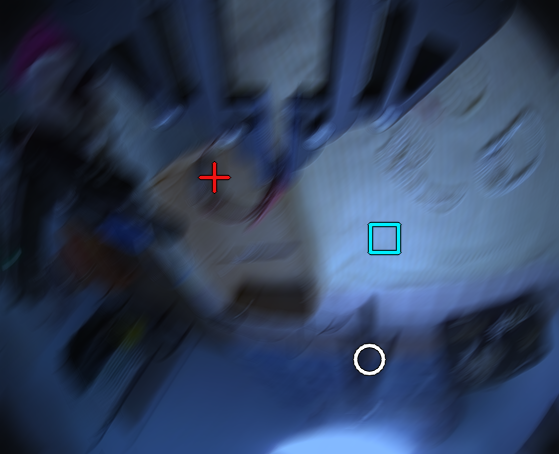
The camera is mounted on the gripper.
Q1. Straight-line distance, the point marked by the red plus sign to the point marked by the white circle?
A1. 0.331 meters

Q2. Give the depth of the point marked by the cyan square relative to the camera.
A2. 0.245 meters

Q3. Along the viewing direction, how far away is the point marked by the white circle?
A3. 0.275 meters

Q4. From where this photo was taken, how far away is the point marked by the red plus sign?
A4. 0.134 meters

